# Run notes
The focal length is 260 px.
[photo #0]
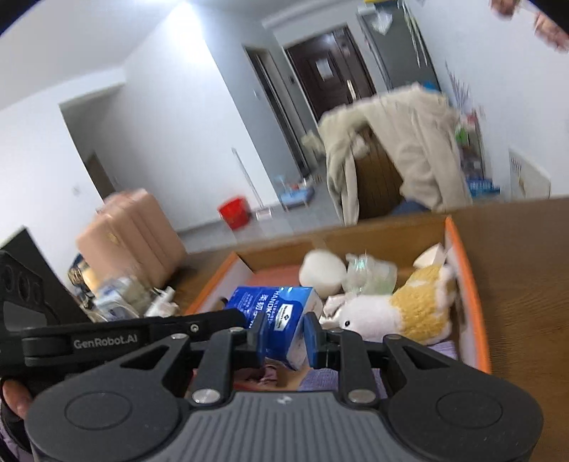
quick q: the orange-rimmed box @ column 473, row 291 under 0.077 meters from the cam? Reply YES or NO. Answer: NO
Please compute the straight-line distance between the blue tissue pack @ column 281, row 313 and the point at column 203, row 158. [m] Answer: The direct distance between the blue tissue pack @ column 281, row 313 and the point at column 203, row 158 works out to 3.05 meters.
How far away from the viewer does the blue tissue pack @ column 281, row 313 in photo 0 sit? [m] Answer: The blue tissue pack @ column 281, row 313 in photo 0 is at a depth of 0.16 meters.
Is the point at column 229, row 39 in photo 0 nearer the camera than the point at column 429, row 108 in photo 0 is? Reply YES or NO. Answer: NO
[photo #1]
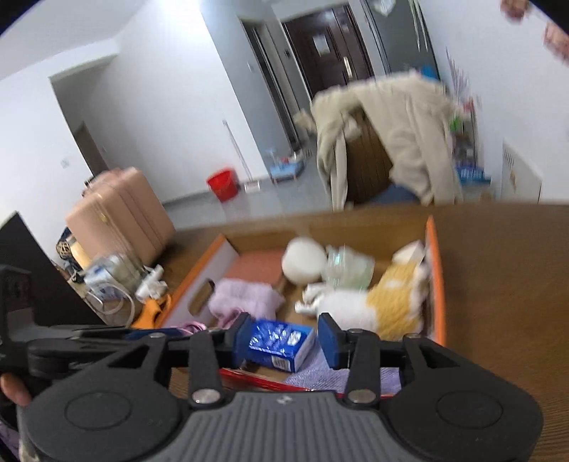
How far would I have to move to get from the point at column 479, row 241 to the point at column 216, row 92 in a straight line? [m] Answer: The Euclidean distance from the point at column 479, row 241 to the point at column 216, row 92 measures 2.74 meters.
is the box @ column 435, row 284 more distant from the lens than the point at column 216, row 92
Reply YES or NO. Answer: NO
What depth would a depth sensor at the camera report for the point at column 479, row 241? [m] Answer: From the look of it, the point at column 479, row 241 is 0.32 meters from the camera.
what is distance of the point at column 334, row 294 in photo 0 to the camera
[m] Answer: From the lens, the point at column 334, row 294 in photo 0 is about 0.34 meters away.
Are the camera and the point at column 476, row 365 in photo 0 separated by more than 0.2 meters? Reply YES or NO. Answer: NO
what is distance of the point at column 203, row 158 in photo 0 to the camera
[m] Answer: From the look of it, the point at column 203, row 158 in photo 0 is 2.81 meters from the camera.
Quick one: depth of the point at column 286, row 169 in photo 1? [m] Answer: The distance between the lens and the point at column 286, row 169 in photo 1 is 2.70 meters.
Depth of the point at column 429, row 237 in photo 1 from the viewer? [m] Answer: The point at column 429, row 237 in photo 1 sits 0.28 meters from the camera.
